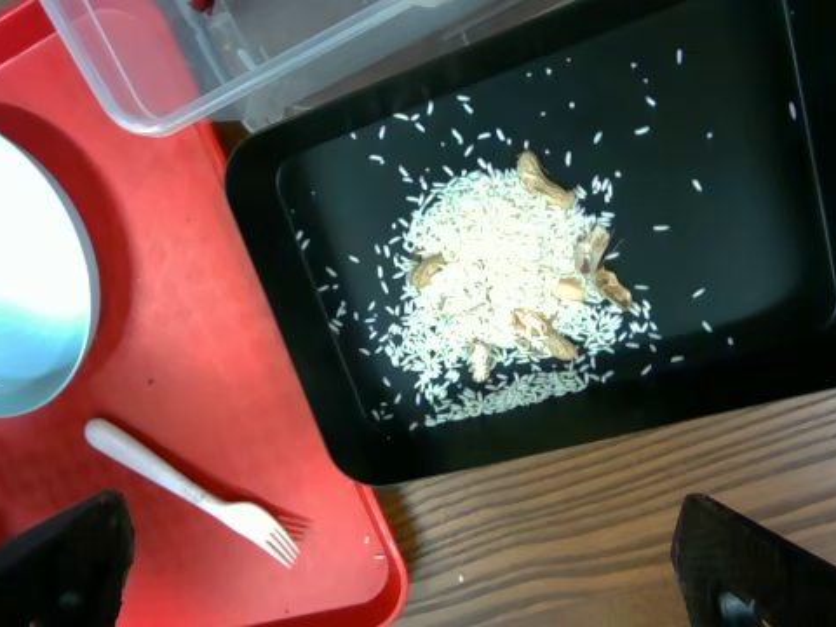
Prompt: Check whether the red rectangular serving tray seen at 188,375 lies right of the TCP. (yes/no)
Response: No.

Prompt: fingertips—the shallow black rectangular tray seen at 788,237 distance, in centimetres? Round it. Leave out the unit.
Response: 25

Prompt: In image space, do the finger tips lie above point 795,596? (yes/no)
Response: Yes.

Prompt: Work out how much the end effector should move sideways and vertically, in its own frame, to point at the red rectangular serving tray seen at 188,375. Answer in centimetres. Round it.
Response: 13 to the left / 11 down

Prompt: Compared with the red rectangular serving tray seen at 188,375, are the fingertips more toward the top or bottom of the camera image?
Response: Bottom.

